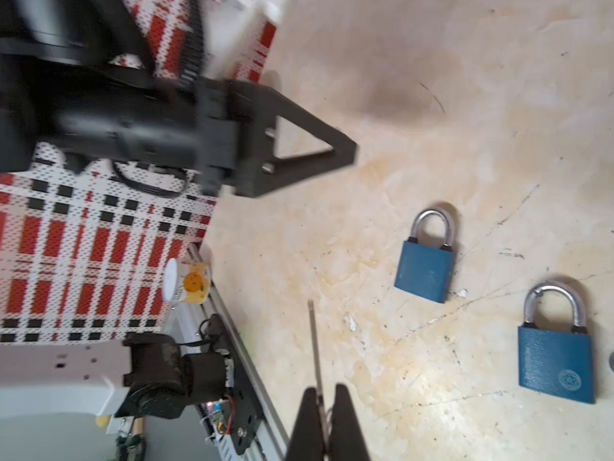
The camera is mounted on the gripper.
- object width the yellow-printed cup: 8.3 cm
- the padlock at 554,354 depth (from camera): 19.1 cm
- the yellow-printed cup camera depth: 57.2 cm
